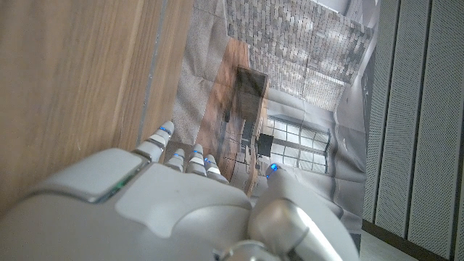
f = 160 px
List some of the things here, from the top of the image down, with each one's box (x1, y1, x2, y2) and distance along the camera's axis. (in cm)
grey perforated panel: [375, 0, 429, 237]; 119.8 cm
grey perforated panel: [362, 0, 399, 222]; 144.3 cm

